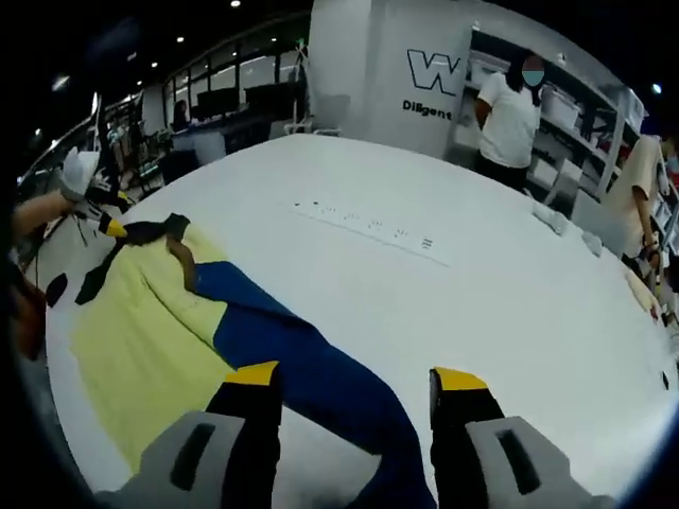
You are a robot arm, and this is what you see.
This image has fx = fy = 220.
Operator: What's the distance from my viewpoint to the white shirt at (509, 111) in cm? No need to be exact.
Robot: The white shirt at (509, 111) sits about 81 cm away.
Operator: Need depth of the blue sleeve at (318, 382) from the camera. Answer in cm. No need to be exact.
Robot: Maybe 16 cm.
Operator: From this vantage point, how far off is the point at (412, 159) in cm? No need to be exact.
Robot: The point at (412, 159) sits about 68 cm away.
Operator: Identify whichever of the point at (384, 156) and the point at (487, 313) lies farther from the camera.
Robot: The point at (384, 156) lies farther out.
Operator: Give me the direct distance from the blue sleeve at (318, 382) to the white shirt at (509, 111). Answer in cm. No need to be exact.
Robot: 150 cm
Operator: nearer the camera? the point at (451, 192) or the point at (411, 125)
Robot: Going with the point at (451, 192).
